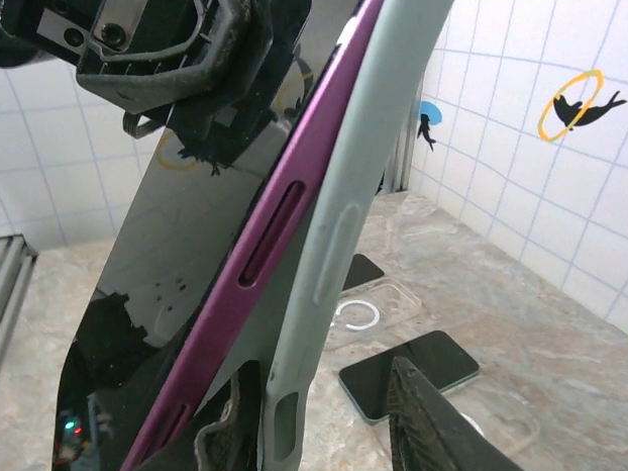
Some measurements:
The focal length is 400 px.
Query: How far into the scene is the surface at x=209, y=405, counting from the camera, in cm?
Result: 7.0 cm
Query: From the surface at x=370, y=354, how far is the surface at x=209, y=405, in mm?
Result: 408 mm
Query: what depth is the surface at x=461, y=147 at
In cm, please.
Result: 71.8 cm
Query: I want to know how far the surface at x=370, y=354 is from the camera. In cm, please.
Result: 45.4 cm
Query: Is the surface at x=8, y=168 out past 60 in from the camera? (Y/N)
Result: N
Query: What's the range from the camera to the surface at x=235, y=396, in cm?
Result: 7.3 cm
